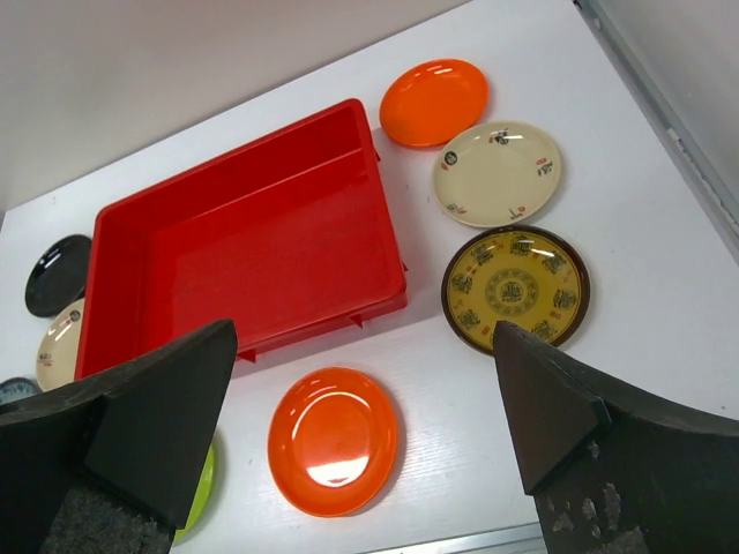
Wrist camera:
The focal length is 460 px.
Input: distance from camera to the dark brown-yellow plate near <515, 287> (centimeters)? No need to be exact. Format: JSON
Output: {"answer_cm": 49}
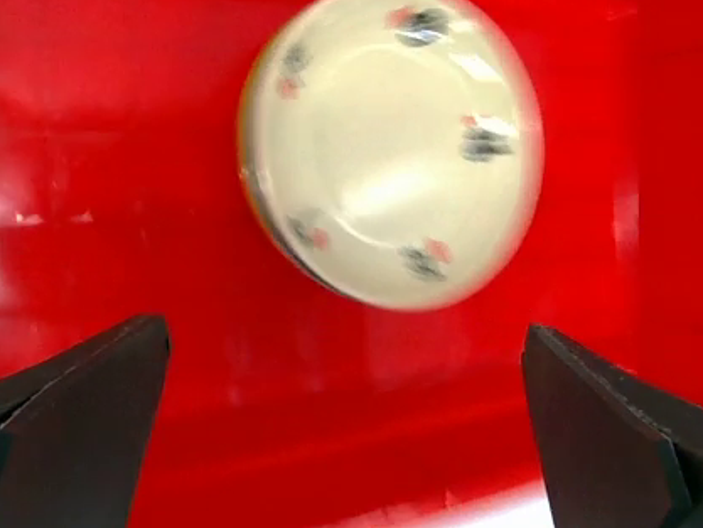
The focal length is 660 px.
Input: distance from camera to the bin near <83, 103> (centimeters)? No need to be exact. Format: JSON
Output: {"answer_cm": 29}
